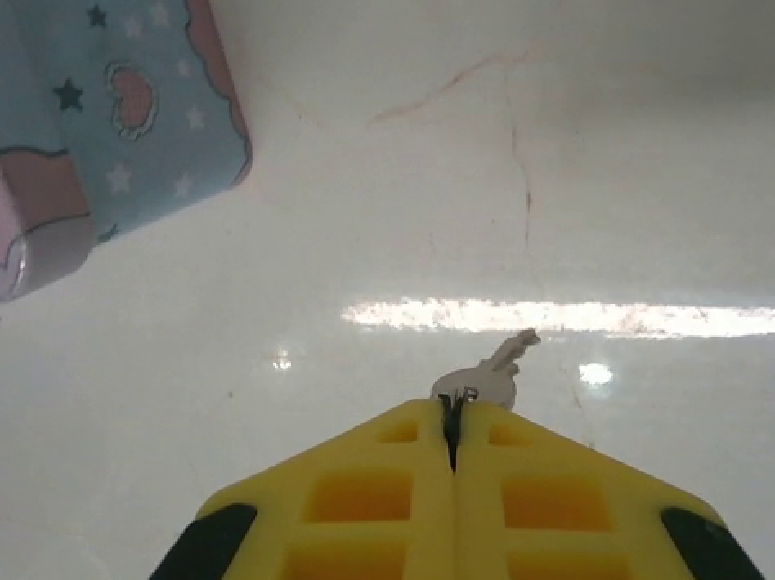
If I wanted my jaws lined up with the small pale key near 491,374, how far would I slide sideways? With respect to the gripper tips, the lateral displacement of the small pale key near 491,374 is 1 centimetre right.
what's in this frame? A yellow gripper holds a small metal key over a shiny white surface, with a blue and pink patterned box at the upper left.
what depth is the small pale key near 491,374 at The estimated depth of the small pale key near 491,374 from the camera is 17 centimetres.
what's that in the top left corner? A blue and pink box with stars
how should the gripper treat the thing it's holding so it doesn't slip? Keep the jaws firmly closed
